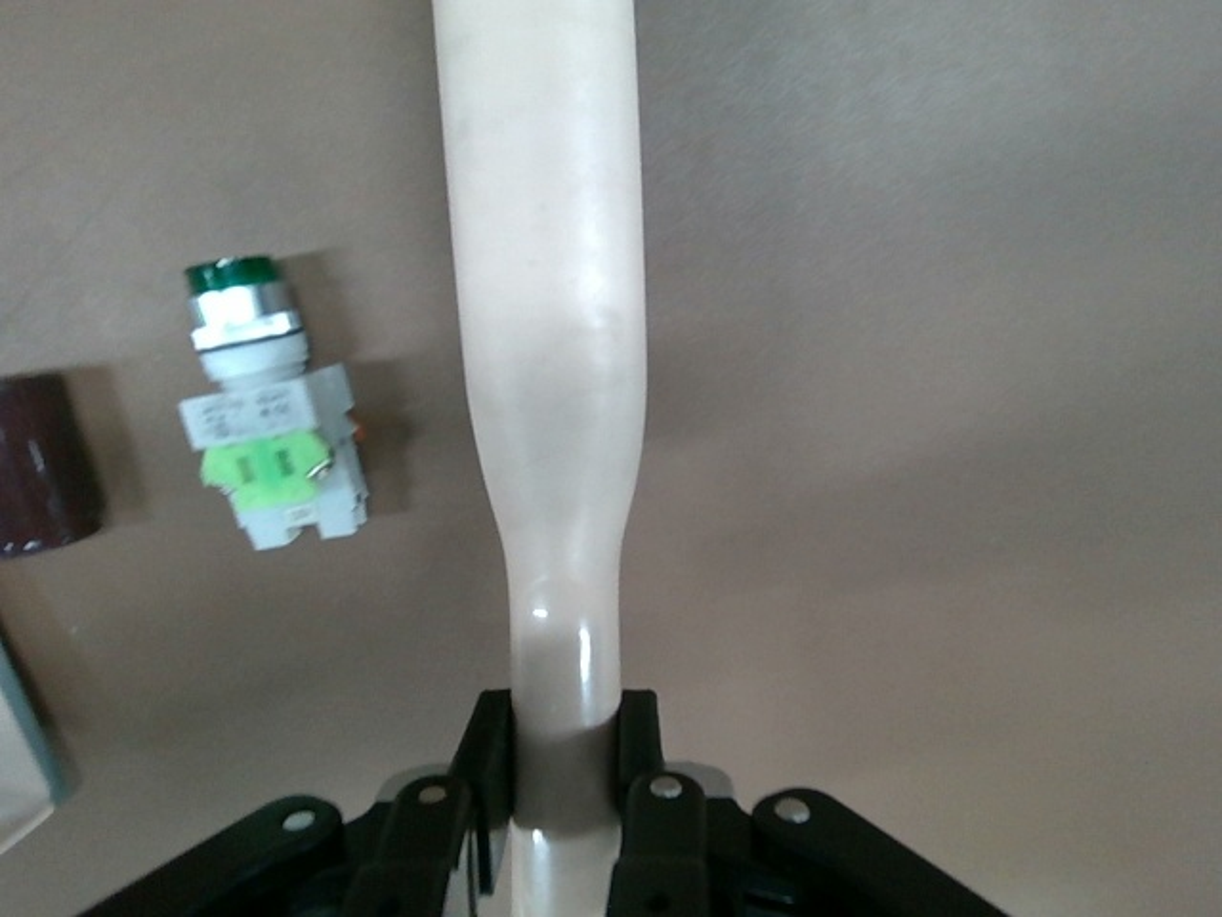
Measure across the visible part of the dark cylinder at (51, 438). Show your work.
Real size ≈ 5.1 cm
Opposite edges: (51, 373), (51, 547)
Apparent size = 547 - 373 = 174 px
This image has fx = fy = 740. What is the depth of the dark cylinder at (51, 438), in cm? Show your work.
Distance = focal length * real size / apparent size = 740 * 5.1 / 174 = 21.7 cm
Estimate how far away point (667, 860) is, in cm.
9.3
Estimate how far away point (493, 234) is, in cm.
14.2
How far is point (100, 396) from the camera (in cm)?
22.0
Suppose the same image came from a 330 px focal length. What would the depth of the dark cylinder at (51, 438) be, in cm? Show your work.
Distance = focal length * real size / apparent size = 330 * 5.1 / 174 = 9.7 cm
